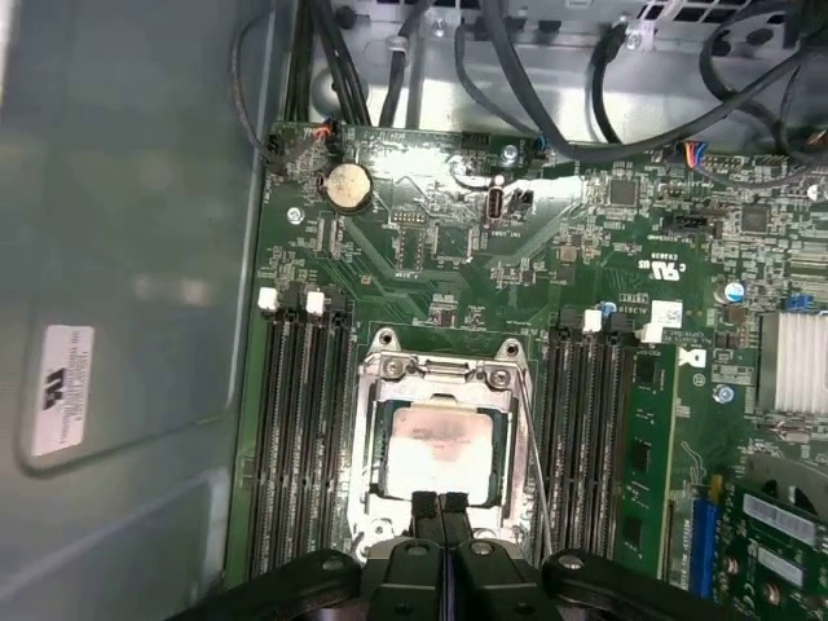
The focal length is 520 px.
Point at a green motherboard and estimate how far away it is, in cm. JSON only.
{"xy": [625, 278], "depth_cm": 22.6}
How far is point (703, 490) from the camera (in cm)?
21.9
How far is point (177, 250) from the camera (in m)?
0.170
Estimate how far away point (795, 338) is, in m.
0.214
